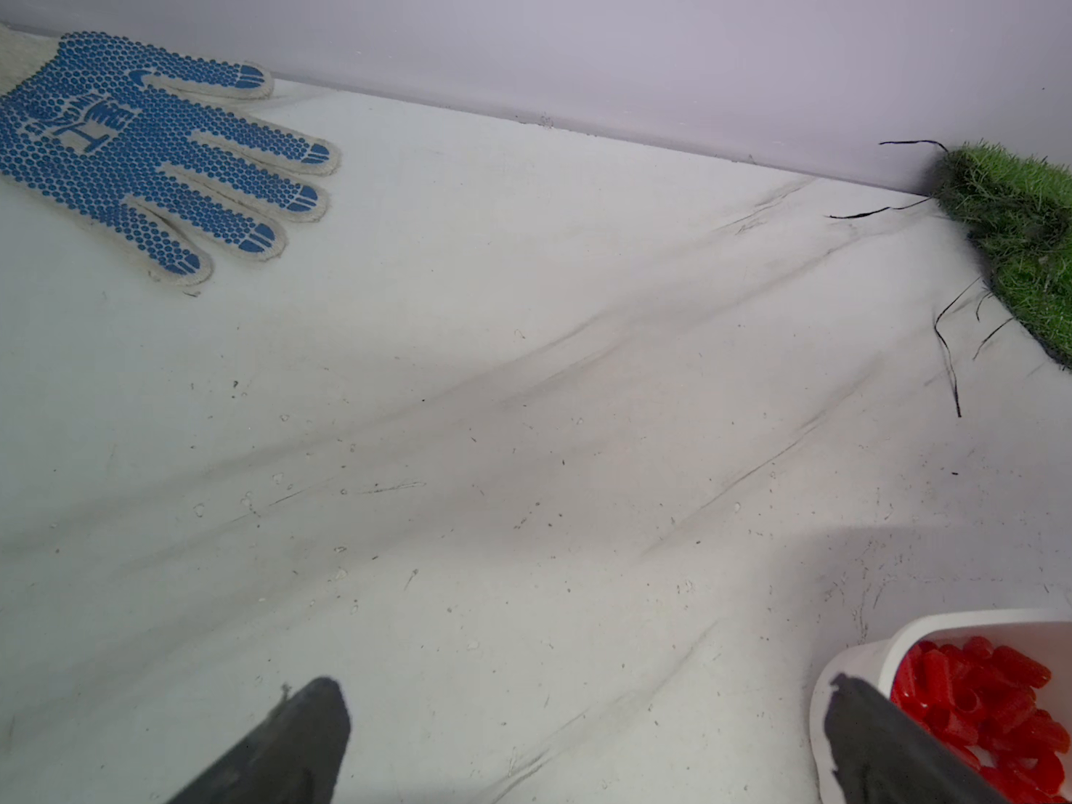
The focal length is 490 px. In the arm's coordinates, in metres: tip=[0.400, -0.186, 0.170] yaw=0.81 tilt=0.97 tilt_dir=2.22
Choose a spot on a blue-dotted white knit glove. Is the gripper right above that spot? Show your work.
Blue-dotted white knit glove: pixel (71, 113)
Where the gripper would land: (522, 703)
Offset right in the image: about -0.282 m
Offset up in the image: about 0.286 m
Image right, in the arm's axes = (cos(yaw), sin(yaw)) = (cos(0.81), sin(0.81)) = (0.689, 0.724)
Image up, in the arm's axes = (-sin(yaw), cos(yaw)) = (-0.724, 0.689)
Move = offset right * image right + offset up * image up = -0.282 * (0.689, 0.724) + 0.286 * (-0.724, 0.689) = (-0.401, -0.007) m
New position = tip + move = (0.400, -0.186) + (-0.401, -0.007) = (-0.001, -0.193) m
Distance to move = sqrt((-0.401)^2 + (-0.007)^2) = 0.401 m
Lined up (within 0.02 m)? 0.401 >= 0.02, so no
